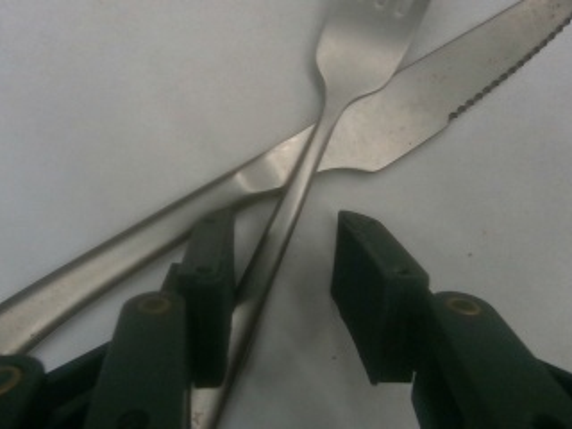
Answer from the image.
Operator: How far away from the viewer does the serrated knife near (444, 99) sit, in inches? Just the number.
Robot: 4.4
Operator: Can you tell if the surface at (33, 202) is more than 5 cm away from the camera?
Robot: yep
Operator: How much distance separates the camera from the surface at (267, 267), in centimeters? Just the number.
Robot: 10.5
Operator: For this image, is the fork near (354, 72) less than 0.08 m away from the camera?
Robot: nope
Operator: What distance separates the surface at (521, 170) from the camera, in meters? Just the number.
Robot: 0.116
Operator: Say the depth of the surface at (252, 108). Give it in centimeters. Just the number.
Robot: 11.1
